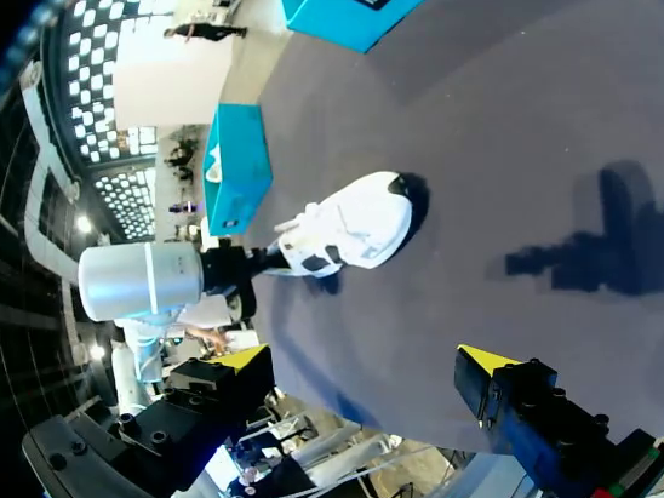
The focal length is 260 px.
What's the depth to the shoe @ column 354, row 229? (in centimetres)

about 30.5 centimetres

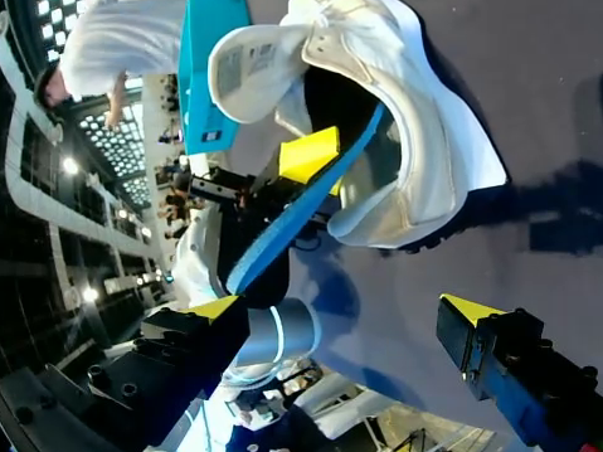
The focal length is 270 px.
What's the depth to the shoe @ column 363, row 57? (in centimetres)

about 12.7 centimetres

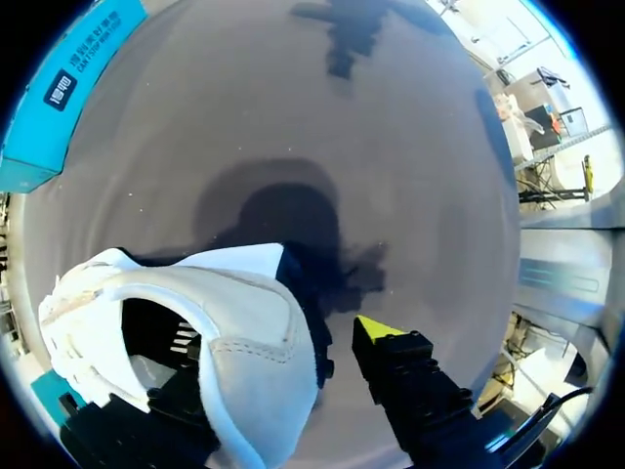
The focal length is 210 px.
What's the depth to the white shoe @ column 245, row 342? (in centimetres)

about 5.5 centimetres

